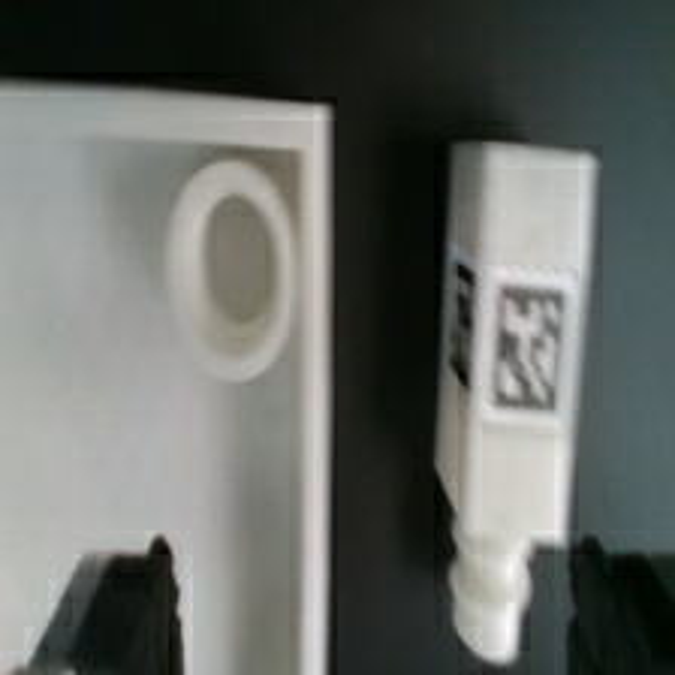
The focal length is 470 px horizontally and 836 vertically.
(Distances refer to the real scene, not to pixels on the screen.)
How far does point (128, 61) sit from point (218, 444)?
0.07 meters

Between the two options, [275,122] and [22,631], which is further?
[22,631]

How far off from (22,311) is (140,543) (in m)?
0.06

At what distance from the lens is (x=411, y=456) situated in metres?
0.17

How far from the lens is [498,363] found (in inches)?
5.44

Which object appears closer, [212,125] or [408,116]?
[212,125]

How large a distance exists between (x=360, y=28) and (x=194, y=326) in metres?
0.07

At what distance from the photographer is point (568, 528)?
17.9 centimetres

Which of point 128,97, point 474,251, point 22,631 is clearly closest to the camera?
point 128,97

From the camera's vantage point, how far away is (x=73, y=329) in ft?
0.49

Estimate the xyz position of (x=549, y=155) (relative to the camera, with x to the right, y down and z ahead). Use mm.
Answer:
(58, -28, 133)

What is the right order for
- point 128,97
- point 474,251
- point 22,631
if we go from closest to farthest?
point 128,97 → point 474,251 → point 22,631

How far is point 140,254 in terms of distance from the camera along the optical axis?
14.9 centimetres

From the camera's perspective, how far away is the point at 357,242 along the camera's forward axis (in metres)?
0.16

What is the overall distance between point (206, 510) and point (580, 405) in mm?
134

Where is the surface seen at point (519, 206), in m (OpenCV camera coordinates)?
(0.050, -0.020, 0.133)

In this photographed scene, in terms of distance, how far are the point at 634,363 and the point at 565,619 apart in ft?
0.20

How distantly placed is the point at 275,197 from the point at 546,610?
0.451 feet

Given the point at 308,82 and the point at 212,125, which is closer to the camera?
the point at 212,125

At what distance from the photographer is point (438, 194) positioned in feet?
0.53

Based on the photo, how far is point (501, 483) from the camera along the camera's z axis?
0.14m

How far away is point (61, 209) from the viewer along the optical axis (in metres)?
0.15

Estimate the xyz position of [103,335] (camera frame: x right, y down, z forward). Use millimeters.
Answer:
(-76, 1, 152)
